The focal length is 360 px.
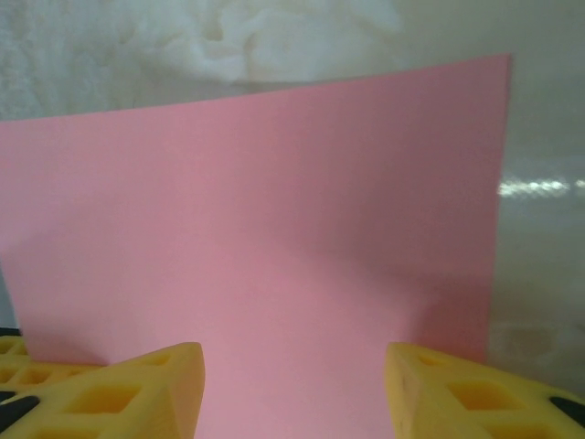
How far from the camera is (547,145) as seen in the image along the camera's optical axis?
0.230 feet

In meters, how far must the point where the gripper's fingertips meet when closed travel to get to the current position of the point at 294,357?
0.024

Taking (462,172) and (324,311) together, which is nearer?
(462,172)

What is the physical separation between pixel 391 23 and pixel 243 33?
0.056 metres

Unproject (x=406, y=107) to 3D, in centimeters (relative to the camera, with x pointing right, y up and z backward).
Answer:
(2.7, 2.8, -8.5)

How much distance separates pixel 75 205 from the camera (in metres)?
0.130

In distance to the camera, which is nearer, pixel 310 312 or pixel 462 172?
pixel 462 172

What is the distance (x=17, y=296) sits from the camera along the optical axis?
0.147 meters

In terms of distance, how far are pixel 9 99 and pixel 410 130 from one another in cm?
41.6

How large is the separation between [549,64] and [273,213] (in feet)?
0.243

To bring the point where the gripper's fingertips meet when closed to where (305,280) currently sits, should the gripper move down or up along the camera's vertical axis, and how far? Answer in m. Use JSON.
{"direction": "up", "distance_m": 0.018}

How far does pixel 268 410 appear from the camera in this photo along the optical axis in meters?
0.126

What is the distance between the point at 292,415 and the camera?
4.81 inches

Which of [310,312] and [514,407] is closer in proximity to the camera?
[514,407]

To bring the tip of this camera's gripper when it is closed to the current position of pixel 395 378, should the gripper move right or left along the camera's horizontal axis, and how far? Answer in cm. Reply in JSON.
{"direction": "right", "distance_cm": 2.3}

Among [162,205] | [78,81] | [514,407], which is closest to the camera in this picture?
[514,407]

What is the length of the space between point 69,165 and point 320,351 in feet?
0.354

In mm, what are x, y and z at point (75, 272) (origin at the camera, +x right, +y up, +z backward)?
(-85, -19, -139)

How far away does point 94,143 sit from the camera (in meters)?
0.122

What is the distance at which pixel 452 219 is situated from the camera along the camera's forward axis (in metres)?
0.084

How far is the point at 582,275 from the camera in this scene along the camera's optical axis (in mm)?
70

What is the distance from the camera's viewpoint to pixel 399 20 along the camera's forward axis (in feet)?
0.281

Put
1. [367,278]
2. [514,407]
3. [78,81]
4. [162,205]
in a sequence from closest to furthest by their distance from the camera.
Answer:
[514,407] < [367,278] < [162,205] < [78,81]

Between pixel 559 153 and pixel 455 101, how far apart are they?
0.023 meters

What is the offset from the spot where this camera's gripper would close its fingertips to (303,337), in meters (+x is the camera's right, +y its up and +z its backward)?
(0.003, -0.001, -0.021)

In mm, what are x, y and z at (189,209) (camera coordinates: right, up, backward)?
(-34, 4, -118)

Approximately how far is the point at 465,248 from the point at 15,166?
15.2 centimetres
